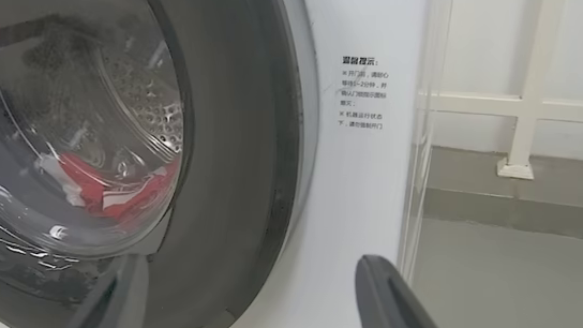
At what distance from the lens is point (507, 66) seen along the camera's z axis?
39.37 inches

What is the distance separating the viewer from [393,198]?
0.35 m

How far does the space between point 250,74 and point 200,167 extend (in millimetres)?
76

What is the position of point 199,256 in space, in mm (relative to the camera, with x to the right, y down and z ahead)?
(-63, 65, 359)

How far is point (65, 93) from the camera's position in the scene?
455mm

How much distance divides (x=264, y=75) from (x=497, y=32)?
81.2 centimetres

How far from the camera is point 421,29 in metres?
0.31

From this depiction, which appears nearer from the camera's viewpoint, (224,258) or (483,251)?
(224,258)

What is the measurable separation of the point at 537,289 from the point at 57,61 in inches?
30.13

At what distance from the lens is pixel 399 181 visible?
342mm

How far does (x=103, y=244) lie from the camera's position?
0.46m

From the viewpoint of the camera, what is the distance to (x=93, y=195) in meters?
0.49

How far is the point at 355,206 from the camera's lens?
0.35 metres

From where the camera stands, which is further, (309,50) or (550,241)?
(550,241)

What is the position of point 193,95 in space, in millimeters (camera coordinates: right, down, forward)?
(-61, -42, 326)

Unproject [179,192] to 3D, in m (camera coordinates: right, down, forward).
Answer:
(-0.077, 0.020, 0.358)

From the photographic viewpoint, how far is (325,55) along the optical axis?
0.33 metres

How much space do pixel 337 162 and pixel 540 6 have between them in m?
0.73

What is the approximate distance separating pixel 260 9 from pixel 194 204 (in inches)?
5.44

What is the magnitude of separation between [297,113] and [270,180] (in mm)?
45
